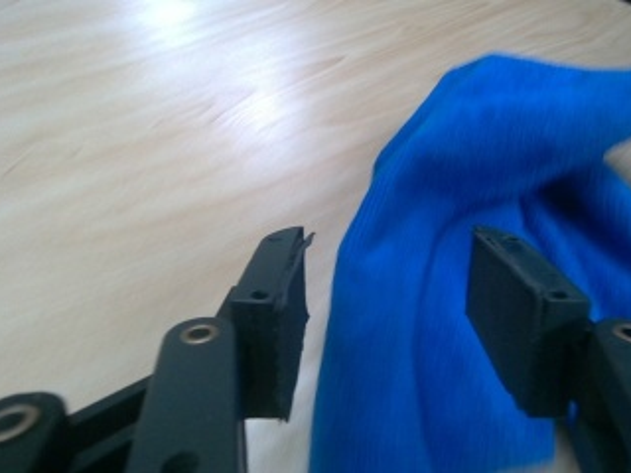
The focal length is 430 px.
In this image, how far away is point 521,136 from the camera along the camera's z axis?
0.156 meters

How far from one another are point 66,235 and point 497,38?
323 mm

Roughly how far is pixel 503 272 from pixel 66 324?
0.148m

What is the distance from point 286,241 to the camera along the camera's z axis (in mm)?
95

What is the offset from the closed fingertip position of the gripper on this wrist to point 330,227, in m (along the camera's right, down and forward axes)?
(-0.010, -0.011, 0.079)

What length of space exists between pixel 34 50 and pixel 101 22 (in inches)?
1.91

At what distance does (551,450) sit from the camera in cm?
12.7

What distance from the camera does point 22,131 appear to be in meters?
0.220

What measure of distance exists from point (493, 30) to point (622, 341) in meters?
0.340

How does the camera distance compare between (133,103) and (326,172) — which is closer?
(326,172)

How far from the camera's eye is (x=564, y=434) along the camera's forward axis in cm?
12.5

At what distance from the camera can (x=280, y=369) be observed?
0.076 meters

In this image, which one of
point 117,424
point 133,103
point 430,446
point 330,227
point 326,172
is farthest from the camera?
point 133,103

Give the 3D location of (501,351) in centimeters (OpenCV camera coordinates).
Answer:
(3.7, 2.3, 8.3)

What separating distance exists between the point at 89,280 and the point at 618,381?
0.557 ft

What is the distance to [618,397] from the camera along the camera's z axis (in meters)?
0.054

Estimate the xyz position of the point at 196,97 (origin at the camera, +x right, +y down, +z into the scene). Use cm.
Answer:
(-6.7, -7.9, 24.7)

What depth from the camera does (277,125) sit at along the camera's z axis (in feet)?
0.772

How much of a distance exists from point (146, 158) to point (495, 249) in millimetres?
178

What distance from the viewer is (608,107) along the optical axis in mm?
155

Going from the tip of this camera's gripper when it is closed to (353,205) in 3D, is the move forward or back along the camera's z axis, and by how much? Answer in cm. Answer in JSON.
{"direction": "forward", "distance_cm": 8.8}

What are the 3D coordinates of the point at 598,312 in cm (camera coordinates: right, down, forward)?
(11.0, 3.0, 15.9)

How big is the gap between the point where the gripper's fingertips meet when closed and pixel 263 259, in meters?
0.037

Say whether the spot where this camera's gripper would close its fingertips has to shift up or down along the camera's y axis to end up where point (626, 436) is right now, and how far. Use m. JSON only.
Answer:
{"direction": "down", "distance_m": 0.017}

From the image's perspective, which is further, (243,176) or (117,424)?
(243,176)

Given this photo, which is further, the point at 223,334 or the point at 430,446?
the point at 430,446

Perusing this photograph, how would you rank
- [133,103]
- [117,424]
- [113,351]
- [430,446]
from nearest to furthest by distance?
[117,424], [430,446], [113,351], [133,103]
